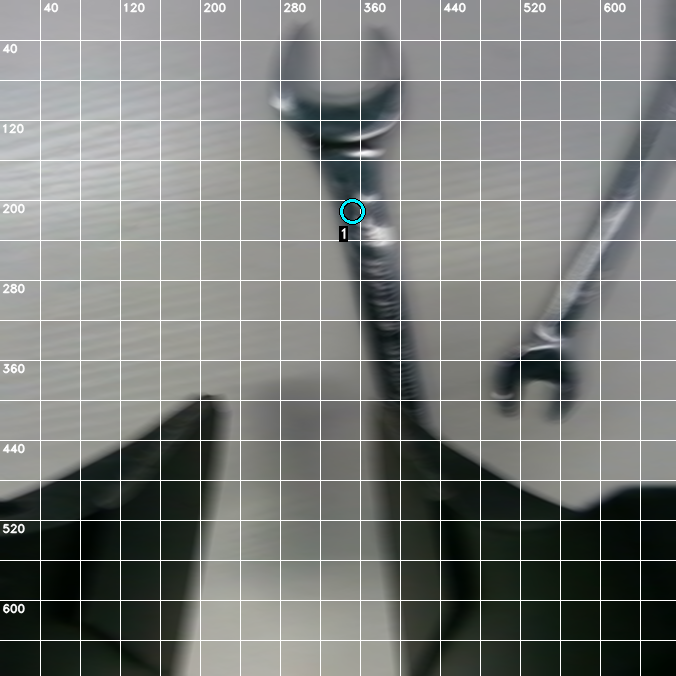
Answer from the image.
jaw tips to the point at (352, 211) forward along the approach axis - 0.06 metres.
